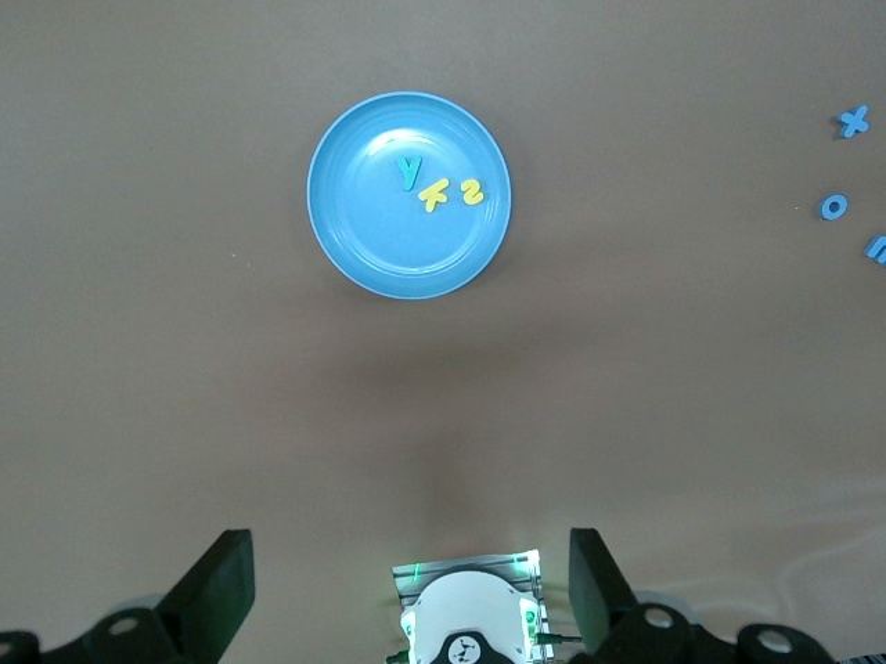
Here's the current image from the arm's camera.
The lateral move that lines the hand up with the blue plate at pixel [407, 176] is 2.9 cm to the left.
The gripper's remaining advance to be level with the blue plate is 37.8 cm.
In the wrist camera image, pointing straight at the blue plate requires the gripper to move up.
